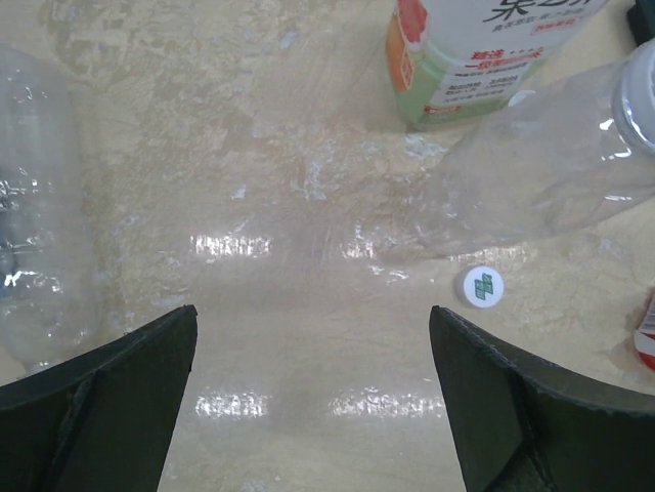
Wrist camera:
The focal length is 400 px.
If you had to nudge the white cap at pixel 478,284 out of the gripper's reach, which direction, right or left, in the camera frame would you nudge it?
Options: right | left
right
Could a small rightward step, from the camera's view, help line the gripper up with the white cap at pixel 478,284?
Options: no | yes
yes
